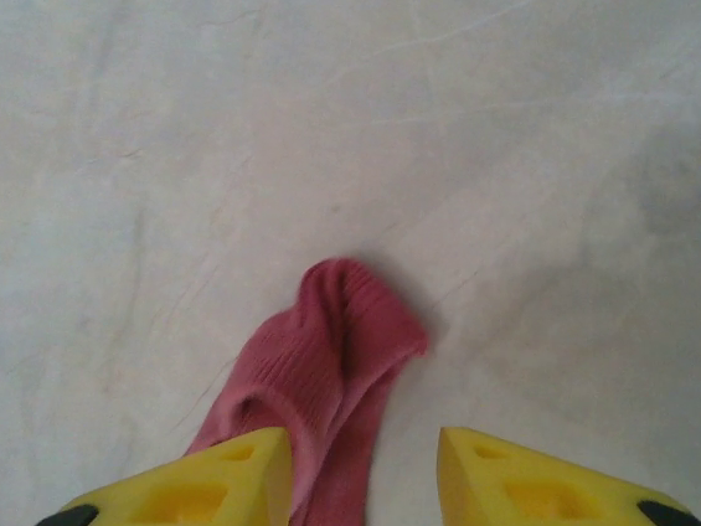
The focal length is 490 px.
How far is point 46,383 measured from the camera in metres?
0.26

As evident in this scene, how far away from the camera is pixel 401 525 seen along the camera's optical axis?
14.0 centimetres

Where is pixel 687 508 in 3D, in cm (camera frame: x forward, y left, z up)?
(9.8, -7.0, -5.1)

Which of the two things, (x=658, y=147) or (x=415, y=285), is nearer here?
(x=658, y=147)

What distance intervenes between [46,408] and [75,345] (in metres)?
0.06

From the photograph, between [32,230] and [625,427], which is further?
[32,230]

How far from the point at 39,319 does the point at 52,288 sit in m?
0.03

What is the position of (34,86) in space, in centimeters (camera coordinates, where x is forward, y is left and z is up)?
(21.7, 14.1, 7.9)

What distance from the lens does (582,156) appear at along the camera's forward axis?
0.10m

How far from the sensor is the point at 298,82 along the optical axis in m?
0.14

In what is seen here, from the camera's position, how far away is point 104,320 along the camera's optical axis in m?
0.21

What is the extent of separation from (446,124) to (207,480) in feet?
0.30

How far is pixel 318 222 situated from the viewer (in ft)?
0.46

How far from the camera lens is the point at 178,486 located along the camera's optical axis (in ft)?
0.23

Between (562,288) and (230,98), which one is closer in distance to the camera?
(562,288)

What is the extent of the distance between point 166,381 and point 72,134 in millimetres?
111

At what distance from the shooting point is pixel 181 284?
0.18 m

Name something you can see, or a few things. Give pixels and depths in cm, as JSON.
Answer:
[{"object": "shoulder strap", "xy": [336, 343], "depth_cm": 12.9}, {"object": "table", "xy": [522, 156], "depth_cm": 10.7}]
